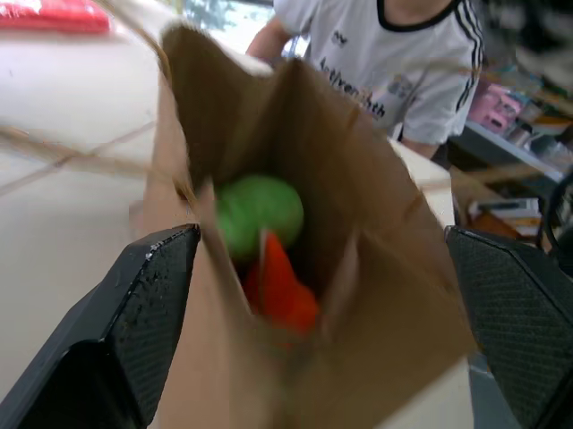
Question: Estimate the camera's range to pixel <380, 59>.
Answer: Around 76.3 cm

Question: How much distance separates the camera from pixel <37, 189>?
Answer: Around 26.4 cm

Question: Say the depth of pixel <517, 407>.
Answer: Around 6.8 cm

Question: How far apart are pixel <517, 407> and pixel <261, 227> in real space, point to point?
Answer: Around 16.3 cm

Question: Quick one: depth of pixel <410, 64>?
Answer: Around 73.7 cm

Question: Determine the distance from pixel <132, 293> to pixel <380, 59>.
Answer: Around 81.8 cm

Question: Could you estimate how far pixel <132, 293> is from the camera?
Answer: Around 6.3 cm

